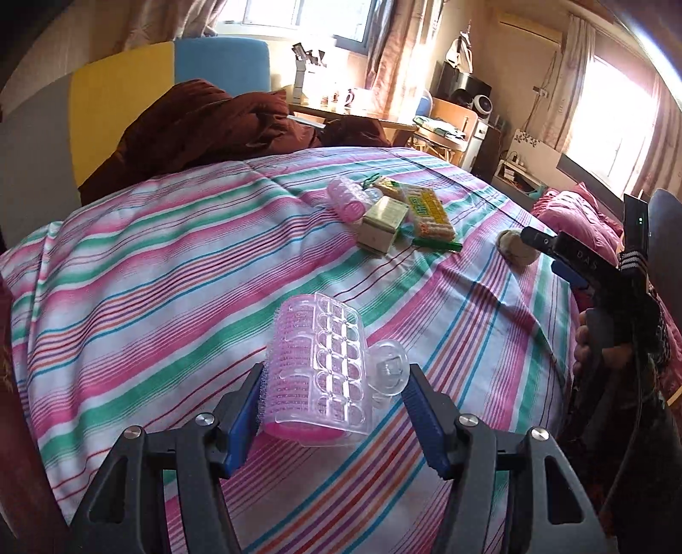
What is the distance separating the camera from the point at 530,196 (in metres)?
1.823

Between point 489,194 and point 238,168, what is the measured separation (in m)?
0.526

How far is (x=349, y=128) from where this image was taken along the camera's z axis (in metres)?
0.532

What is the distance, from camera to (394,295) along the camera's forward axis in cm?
19.8

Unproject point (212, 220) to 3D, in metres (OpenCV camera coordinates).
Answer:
(-0.122, -0.077, 0.232)

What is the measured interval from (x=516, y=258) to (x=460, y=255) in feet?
0.293

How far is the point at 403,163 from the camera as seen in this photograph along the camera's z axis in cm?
49.1

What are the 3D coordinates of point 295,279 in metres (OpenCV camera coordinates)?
(-0.029, -0.013, 0.192)

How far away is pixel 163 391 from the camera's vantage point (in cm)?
11.2

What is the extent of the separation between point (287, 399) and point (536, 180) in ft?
9.577

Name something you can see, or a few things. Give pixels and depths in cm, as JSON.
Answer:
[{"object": "pink hair roller", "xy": [315, 367], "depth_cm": 9.1}, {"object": "small green box", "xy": [383, 222], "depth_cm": 21.3}]

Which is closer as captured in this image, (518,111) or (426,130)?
(426,130)

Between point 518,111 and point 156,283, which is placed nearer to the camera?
point 156,283

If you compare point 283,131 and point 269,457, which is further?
point 283,131

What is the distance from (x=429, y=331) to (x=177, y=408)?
0.166 meters

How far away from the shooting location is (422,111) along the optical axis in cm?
150.9

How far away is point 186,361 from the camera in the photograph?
0.129 m

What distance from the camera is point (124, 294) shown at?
0.147m
